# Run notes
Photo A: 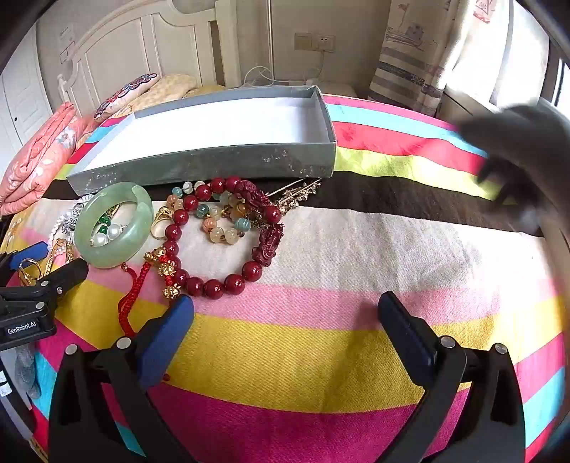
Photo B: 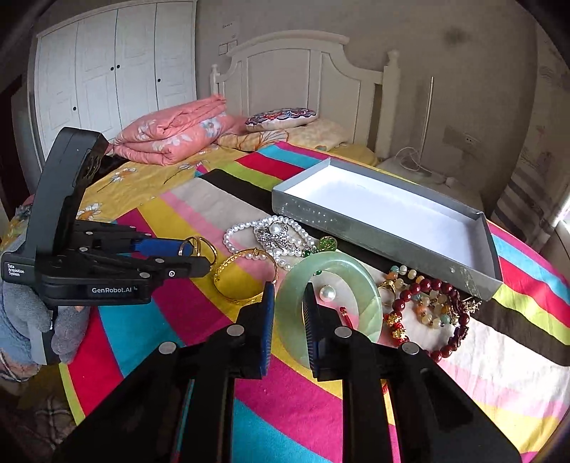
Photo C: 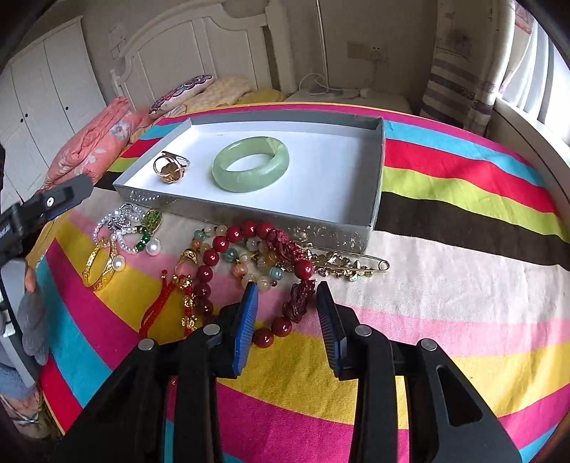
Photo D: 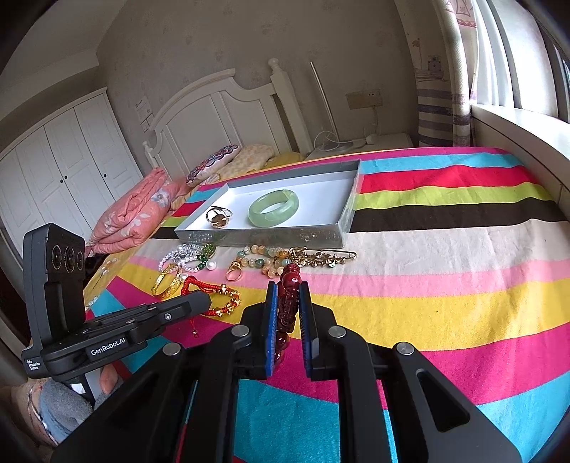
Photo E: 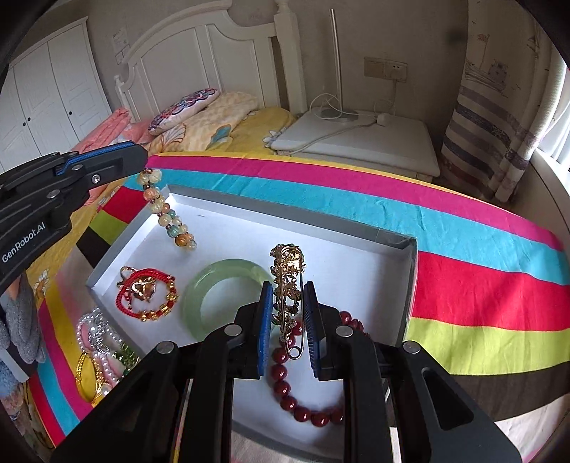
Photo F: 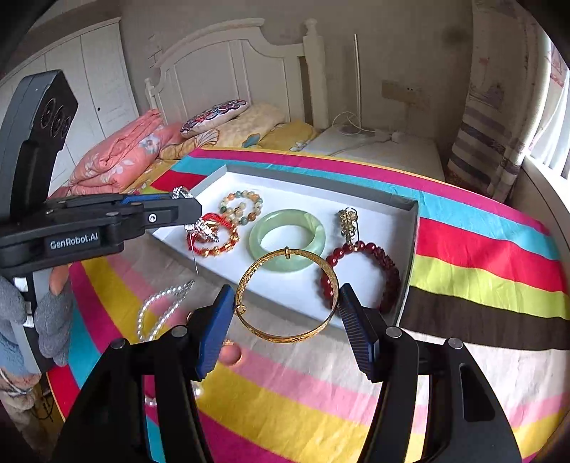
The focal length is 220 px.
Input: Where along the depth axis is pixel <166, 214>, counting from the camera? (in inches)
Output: 4.9 in from the camera.
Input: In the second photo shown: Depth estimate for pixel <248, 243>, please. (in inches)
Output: Maybe 9.4 in.
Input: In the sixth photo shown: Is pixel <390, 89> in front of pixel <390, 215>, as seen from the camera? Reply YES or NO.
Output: NO
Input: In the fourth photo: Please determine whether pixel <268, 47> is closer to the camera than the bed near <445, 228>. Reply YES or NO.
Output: NO
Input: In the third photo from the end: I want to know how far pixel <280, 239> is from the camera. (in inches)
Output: Depth: 9.7 in.
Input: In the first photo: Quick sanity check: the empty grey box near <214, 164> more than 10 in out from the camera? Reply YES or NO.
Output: NO
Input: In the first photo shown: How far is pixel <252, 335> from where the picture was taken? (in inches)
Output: Depth: 4.1 in.
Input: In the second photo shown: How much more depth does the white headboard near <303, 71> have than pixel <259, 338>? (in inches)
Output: About 37.0 in further away.
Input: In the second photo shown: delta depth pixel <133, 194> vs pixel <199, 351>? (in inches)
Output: My estimate is 24.6 in.
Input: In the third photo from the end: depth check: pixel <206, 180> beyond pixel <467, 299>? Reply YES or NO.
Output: YES
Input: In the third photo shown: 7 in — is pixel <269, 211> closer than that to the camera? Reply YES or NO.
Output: YES
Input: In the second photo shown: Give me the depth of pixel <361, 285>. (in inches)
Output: The depth is 5.5 in.
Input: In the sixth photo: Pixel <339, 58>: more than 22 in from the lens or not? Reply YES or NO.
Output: YES
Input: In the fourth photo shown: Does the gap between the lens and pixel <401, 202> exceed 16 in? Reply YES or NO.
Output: NO
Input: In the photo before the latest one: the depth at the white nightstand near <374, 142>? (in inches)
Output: The white nightstand near <374, 142> sits about 23.3 in away.
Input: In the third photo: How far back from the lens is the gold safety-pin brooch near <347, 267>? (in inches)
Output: It's roughly 5.3 in from the lens.
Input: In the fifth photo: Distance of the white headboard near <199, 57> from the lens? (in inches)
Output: The white headboard near <199, 57> sits about 30.6 in away.
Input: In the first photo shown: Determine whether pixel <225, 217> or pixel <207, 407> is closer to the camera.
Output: I'd say pixel <207, 407>.
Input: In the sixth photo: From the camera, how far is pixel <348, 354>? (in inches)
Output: Its depth is about 5.8 in.
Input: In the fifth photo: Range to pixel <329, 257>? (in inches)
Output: 7.3 in or so.
